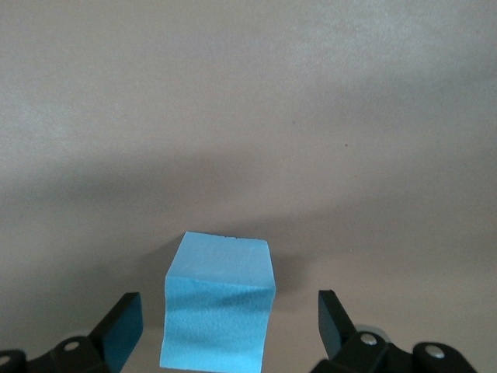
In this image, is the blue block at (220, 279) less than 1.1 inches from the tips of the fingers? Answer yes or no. yes
